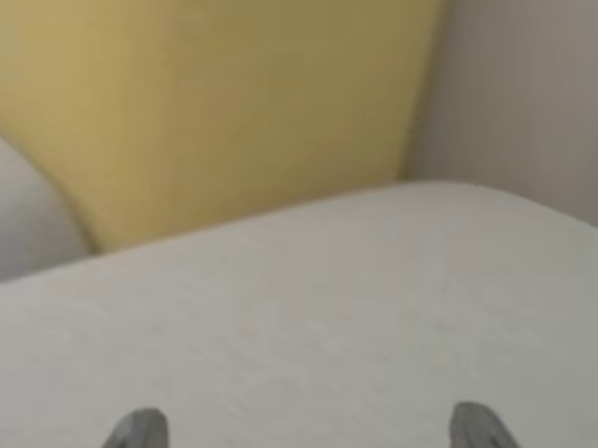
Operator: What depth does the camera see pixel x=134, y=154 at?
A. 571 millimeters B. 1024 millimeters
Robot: A
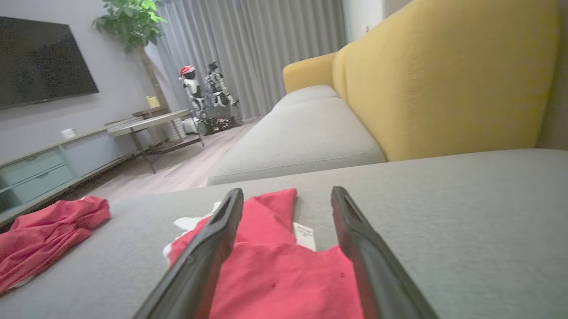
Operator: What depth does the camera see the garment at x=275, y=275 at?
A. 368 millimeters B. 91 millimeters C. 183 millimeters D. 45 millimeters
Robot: C
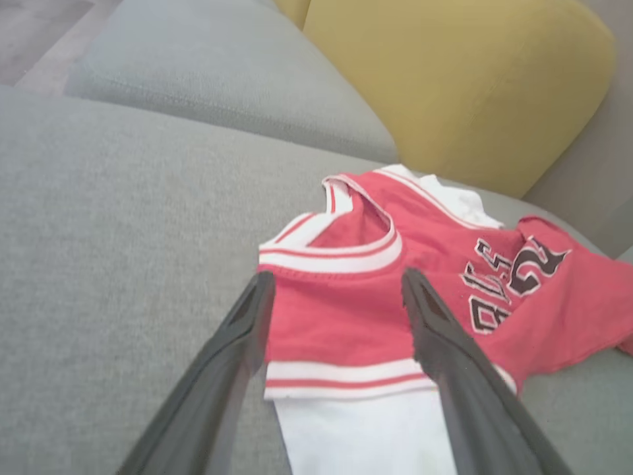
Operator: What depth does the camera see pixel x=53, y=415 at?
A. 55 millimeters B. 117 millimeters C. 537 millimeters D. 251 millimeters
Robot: B
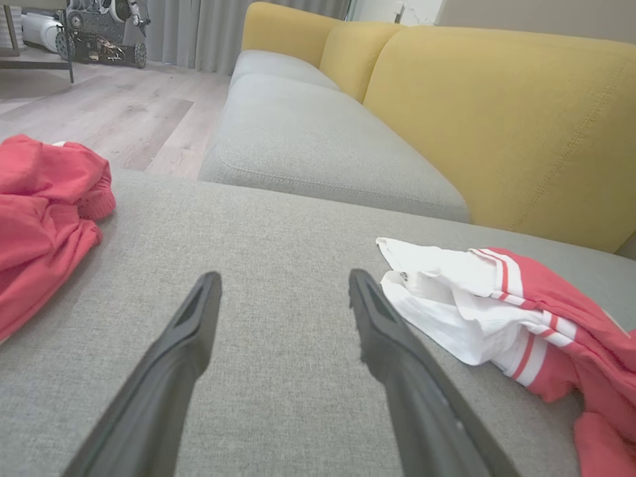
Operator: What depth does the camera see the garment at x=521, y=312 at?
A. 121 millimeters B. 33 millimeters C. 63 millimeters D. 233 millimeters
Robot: D
